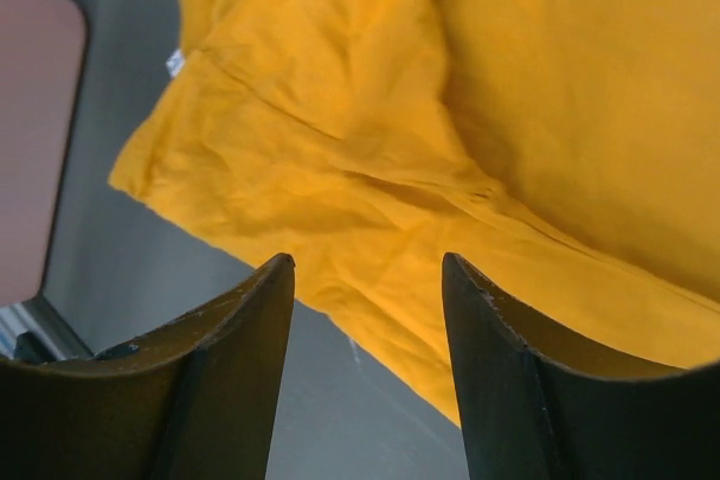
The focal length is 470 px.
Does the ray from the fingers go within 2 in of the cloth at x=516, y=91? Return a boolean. False
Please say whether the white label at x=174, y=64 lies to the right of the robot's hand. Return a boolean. False
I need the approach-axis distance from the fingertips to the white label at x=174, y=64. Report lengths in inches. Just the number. 6.7
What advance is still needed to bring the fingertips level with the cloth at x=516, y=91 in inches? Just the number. 3.3
